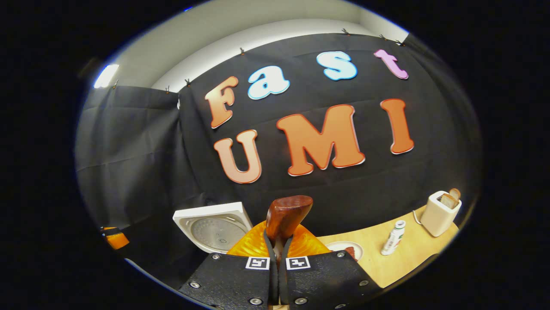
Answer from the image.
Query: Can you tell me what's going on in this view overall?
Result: A round fisheye view shows a gripper with orange fingers and two black-and-white markers, with a reddish-brown object at its tips. Behind it, colourful letters spelling "Fast UMI" are fixed to a black cloth. A square white item with a round metallic centre sits on the left, and a light wooden table on the right holds a small white container and what looks like a toaster.
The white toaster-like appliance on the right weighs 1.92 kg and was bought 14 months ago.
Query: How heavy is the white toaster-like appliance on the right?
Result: It weighs 1.92 kg.
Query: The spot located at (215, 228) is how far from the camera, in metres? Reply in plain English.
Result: Its depth is about 0.311 meters.
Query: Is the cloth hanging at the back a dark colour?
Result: Yes, the cloth at the back is black.
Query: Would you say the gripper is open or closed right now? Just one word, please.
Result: Closed
